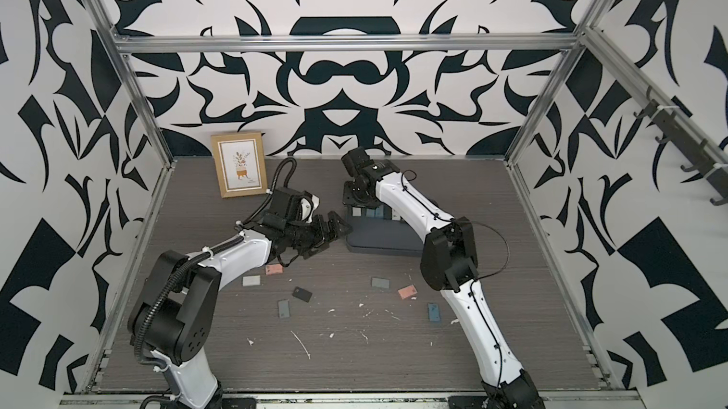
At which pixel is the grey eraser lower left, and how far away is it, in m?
(283, 305), 0.901 m
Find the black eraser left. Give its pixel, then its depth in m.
(302, 294), 0.930 m
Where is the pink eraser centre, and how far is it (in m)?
(409, 291), 0.928 m
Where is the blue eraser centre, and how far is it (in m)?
(433, 308), 0.895 m
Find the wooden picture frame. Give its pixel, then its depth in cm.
(241, 165), 108.1 cm
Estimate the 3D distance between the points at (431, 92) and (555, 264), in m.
0.61
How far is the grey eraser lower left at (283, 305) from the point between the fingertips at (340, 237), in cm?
22.0
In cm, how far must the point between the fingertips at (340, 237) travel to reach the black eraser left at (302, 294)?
18.0
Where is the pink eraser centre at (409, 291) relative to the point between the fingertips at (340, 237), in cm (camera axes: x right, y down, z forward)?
17.8, 13.9, 2.9
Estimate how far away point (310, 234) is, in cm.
81.2
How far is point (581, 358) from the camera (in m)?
0.84
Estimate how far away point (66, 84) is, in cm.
78.3
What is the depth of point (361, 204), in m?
0.97
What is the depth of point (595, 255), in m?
0.90
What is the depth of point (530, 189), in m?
1.20
